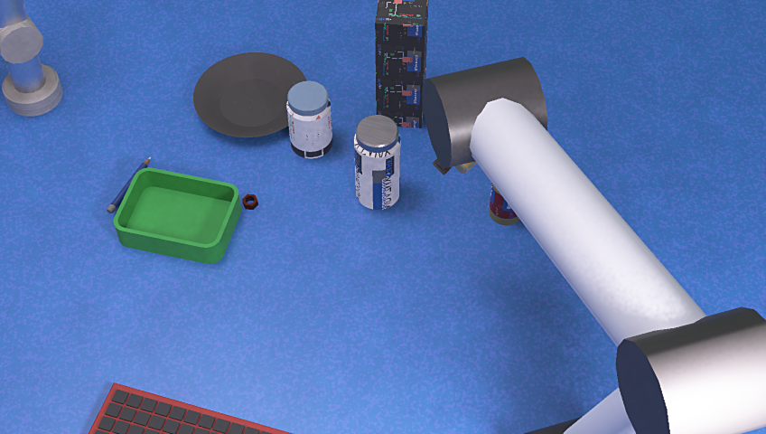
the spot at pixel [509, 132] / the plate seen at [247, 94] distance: 0.73 metres.
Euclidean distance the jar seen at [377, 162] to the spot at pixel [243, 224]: 0.21 metres.
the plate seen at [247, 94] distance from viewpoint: 1.74 metres.
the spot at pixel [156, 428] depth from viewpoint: 1.40 metres.
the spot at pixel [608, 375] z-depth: 1.46 metres.
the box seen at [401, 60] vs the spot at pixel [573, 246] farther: The box seen at [401, 60].
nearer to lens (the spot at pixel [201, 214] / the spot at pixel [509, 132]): The spot at pixel [509, 132].
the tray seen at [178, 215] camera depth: 1.61 metres.
